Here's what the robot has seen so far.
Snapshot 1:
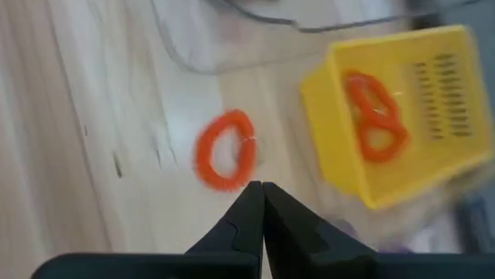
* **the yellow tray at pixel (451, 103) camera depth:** 27.3 centimetres
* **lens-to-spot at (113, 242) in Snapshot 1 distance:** 18.1 centimetres
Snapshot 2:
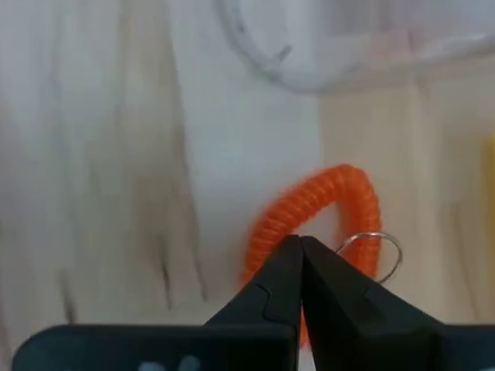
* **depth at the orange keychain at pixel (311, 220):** 11.5 centimetres
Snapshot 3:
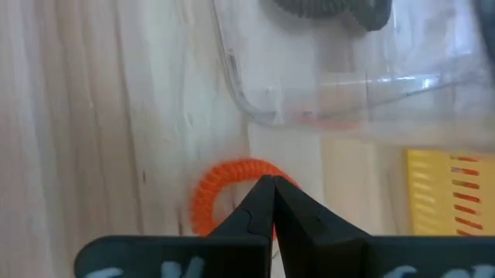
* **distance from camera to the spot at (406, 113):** 16.9 centimetres
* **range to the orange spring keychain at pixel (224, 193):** 12.4 centimetres
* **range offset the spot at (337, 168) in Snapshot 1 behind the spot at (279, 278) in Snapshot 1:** 13.9 centimetres
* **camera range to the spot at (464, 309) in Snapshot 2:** 13.9 centimetres
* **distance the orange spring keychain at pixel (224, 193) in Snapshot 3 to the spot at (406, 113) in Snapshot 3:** 13.5 centimetres
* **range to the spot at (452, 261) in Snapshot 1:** 3.6 centimetres
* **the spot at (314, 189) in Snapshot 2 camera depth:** 11.3 centimetres
